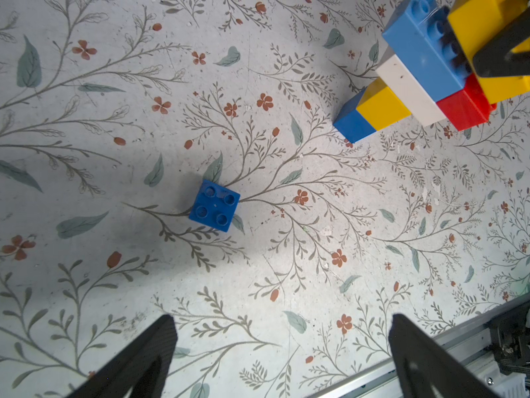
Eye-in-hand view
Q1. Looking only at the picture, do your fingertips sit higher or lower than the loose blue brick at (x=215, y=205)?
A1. Lower.

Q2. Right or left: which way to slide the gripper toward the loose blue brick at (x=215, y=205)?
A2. Left.

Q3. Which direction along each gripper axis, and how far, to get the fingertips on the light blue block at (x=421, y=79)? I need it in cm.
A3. 10.1 centimeters right; 8.8 centimeters up; 11.5 centimeters forward.

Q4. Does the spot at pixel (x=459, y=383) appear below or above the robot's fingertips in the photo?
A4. Below.

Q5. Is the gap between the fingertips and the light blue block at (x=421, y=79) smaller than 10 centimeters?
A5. Nope.

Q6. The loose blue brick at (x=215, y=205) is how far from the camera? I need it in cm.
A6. 17.6 centimeters.

